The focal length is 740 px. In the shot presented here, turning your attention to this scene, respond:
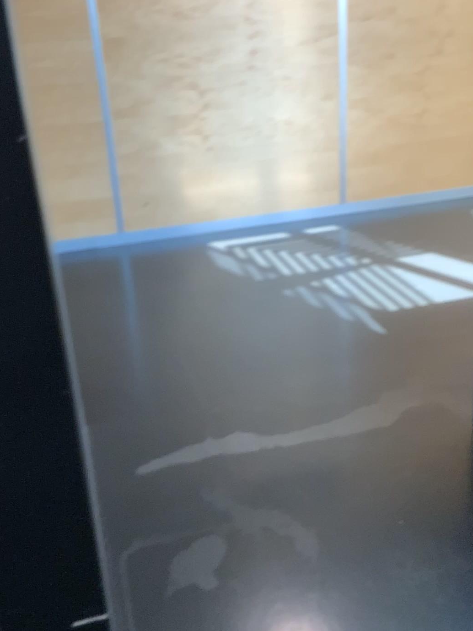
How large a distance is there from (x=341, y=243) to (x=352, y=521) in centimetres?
284

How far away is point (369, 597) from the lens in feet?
6.75

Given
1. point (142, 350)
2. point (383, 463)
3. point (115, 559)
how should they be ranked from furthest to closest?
point (142, 350) > point (383, 463) > point (115, 559)

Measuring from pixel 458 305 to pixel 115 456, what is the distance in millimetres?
1993

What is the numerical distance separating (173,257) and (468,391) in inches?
91.7

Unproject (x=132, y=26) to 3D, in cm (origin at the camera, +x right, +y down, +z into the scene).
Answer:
(-65, -179, 456)

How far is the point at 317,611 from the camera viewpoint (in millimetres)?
2026

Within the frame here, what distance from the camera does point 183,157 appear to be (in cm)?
496

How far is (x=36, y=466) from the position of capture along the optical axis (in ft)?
5.21

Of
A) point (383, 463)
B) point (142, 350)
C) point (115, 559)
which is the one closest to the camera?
point (115, 559)

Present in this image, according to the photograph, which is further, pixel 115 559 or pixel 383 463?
pixel 383 463

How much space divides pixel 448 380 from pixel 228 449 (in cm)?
100

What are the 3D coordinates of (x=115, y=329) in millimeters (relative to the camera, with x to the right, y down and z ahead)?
(-614, 68, 3785)

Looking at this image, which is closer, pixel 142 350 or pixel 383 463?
pixel 383 463

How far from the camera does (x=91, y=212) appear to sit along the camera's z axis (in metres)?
4.98

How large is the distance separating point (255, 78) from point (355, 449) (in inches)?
119

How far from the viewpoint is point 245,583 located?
214cm

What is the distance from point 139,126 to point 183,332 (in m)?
1.78

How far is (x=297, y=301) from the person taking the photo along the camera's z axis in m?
3.93

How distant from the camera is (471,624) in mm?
1950

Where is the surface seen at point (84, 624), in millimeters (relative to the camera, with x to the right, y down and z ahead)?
(-353, 718, 1773)

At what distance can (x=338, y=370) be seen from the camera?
10.6ft
